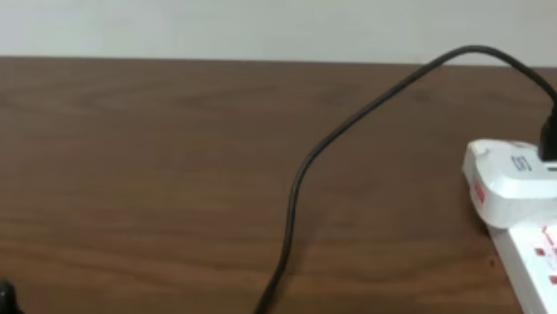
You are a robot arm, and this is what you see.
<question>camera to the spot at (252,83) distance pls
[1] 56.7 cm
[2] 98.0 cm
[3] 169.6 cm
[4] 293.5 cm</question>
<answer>1</answer>
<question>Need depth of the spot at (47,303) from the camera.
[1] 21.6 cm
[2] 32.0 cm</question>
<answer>2</answer>
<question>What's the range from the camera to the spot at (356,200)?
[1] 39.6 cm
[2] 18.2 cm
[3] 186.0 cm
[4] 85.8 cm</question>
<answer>1</answer>
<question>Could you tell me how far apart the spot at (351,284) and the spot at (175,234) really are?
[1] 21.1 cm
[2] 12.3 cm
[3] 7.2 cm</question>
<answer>2</answer>
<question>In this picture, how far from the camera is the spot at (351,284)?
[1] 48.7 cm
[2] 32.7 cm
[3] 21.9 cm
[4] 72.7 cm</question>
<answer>2</answer>
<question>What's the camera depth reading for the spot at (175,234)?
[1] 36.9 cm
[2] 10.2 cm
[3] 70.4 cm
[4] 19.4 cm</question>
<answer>1</answer>
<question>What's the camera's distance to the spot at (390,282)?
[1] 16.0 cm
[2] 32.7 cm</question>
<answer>2</answer>
